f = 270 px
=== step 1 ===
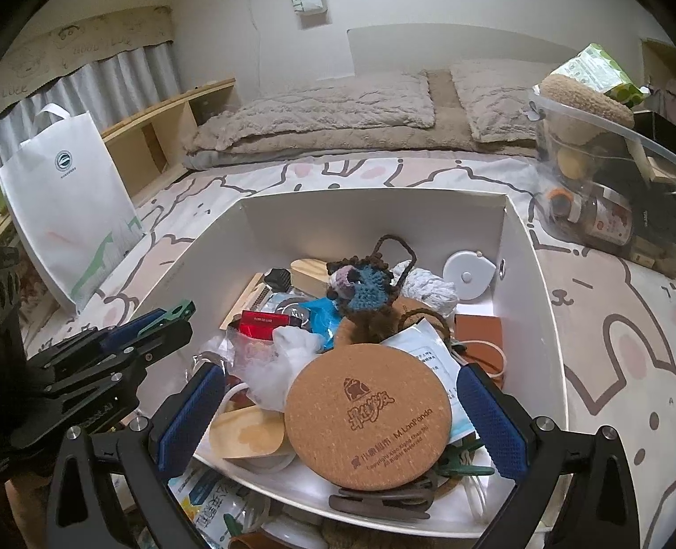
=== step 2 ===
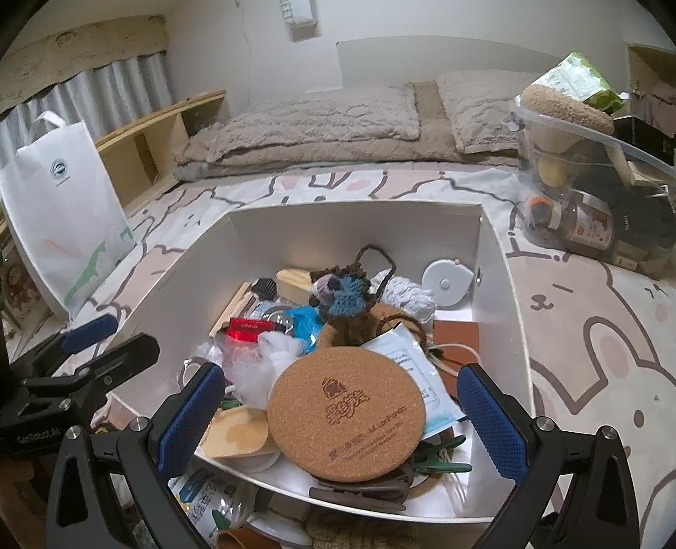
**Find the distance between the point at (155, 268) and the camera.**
46.3 cm or so.

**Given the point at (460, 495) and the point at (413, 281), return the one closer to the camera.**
The closer one is the point at (460, 495).

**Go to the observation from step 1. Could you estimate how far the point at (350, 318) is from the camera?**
I'd estimate 22.5 cm.

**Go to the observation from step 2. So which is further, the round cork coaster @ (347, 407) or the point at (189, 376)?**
The point at (189, 376) is more distant.

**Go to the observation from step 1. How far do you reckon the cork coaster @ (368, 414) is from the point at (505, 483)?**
Roughly 10.9 cm in a straight line.

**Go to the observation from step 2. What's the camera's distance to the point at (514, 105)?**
The camera is 31.7 cm from the point at (514, 105).

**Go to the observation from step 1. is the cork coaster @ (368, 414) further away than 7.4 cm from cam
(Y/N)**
Y.

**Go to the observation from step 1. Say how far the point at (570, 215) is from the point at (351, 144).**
Approximately 55.4 cm.

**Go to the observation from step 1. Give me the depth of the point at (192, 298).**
The point at (192, 298) sits about 25.8 cm away.

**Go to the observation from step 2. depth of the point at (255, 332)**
Close to 23.6 cm.

